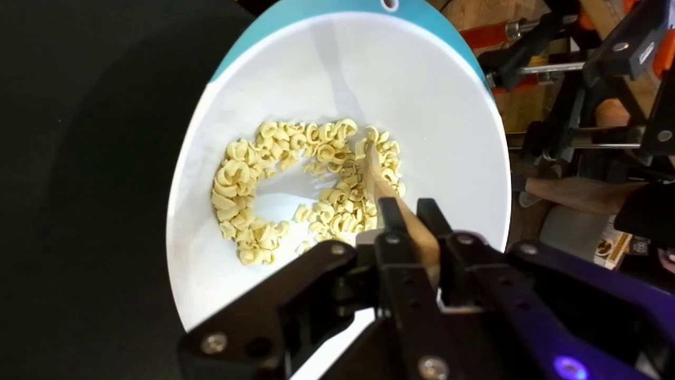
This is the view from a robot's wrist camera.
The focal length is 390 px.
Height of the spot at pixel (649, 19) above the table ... 24.1 cm.
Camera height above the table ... 38.7 cm.
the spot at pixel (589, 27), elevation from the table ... 18.2 cm.
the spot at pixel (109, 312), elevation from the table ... 0.0 cm.
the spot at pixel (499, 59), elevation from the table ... 15.8 cm.
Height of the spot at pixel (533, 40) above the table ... 16.5 cm.
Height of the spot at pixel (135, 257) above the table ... 0.0 cm.
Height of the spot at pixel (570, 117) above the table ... 16.2 cm.
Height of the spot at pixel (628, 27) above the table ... 23.5 cm.
